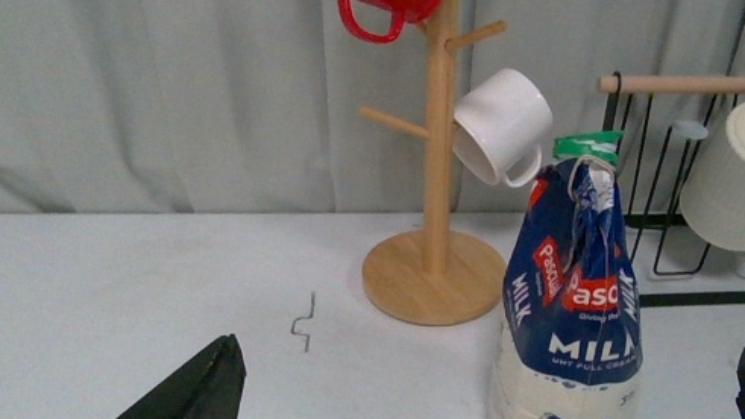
Can you see if the cup at (504, 117) is left of the fingertips? True or false? -> false
How far does the hand need to go straight ahead to be even with the cup at (504, 117)? -> 0.347 meters
